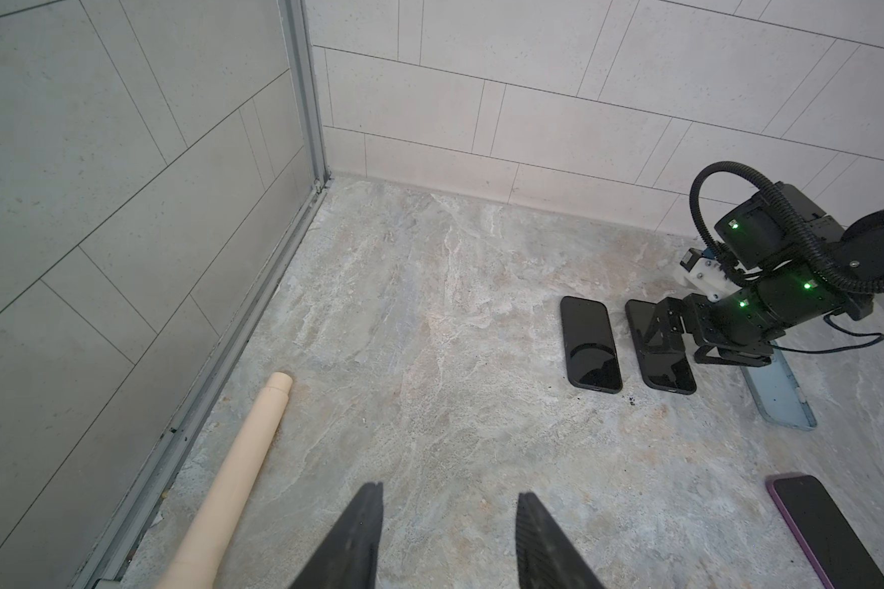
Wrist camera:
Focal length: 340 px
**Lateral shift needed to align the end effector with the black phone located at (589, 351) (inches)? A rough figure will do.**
8 in right

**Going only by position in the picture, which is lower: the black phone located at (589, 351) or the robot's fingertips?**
the robot's fingertips

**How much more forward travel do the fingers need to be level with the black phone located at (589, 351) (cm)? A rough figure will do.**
35 cm

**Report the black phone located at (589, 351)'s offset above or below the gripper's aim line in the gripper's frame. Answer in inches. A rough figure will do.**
7 in down

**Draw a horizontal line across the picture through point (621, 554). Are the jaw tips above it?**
yes

